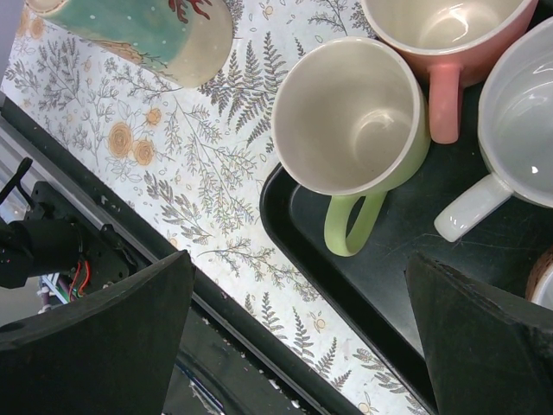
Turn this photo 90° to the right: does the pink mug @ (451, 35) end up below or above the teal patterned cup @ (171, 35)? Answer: below
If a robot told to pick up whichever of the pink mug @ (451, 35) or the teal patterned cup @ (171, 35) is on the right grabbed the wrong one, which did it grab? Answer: the teal patterned cup
